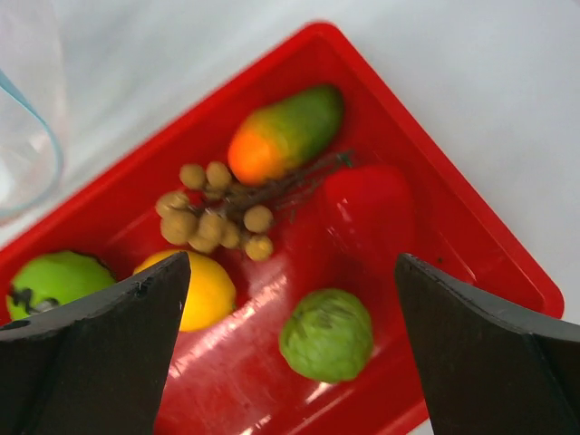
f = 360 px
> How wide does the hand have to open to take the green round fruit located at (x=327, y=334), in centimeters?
7 centimeters
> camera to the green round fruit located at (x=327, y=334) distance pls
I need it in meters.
0.26 meters
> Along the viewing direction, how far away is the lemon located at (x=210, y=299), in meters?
0.29 meters
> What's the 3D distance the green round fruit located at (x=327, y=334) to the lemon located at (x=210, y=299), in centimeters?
10 centimeters
